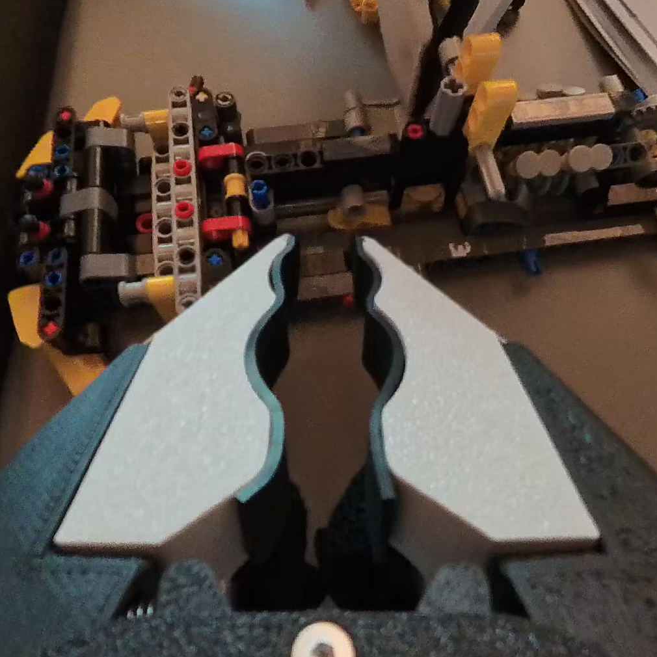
How far does pixel x=101, y=648 lie from the point of view of this shot?
A. 92 mm
B. 30 mm
C. 53 mm
Answer: C
Give the depth of pixel x=485, y=480 relative to the camera.
A. 128 mm
B. 72 mm
C. 40 mm
Answer: B
When you look at this photo, can you tell me which of the two, pixel x=652, y=547 or pixel x=112, y=310, is positioned farther away from the camera that took it?
A. pixel x=652, y=547
B. pixel x=112, y=310
Answer: B
What distance is pixel x=190, y=424 from the camera at?
A. 80 mm
B. 17 mm
C. 37 mm
D. 8 mm
Answer: A
What is the direct line distance between pixel x=101, y=648 and pixel x=397, y=282?
A. 22 mm
B. 81 mm
C. 42 mm
Answer: B
hey which is further back, pixel x=397, y=282 or pixel x=284, y=562
A. pixel x=397, y=282
B. pixel x=284, y=562
Answer: B
